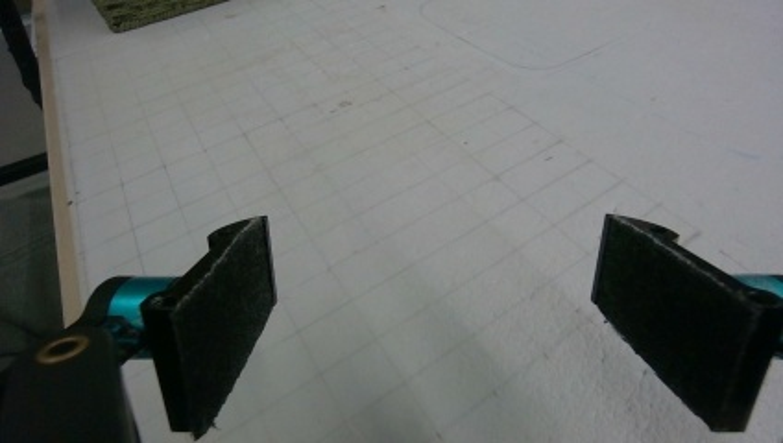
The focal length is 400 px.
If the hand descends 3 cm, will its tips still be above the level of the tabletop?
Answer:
Yep.
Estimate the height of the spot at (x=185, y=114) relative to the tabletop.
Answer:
0.0 cm.
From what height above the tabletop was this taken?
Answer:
14.6 cm.
